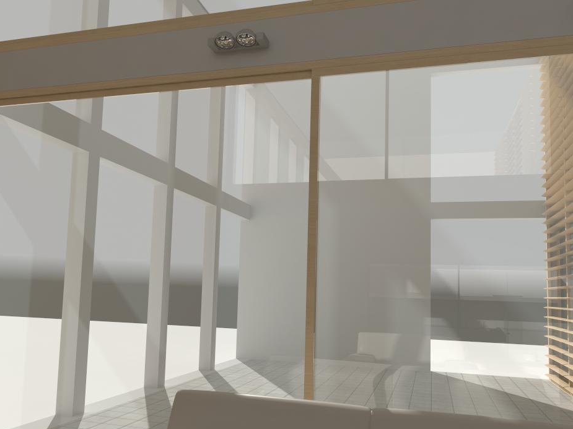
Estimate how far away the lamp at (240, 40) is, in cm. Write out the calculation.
Endpoints: (207, 42), (267, 37)
Actual span ~ 36.8 cm
Span in the image = sqrt((267 - 207)**2 + (42 - 37)**2) = 60 px
Focal length ~ 550 px
Depth = focal length * actual span / span in the image = 550 * 36.8 / 60 = 337.3 cm
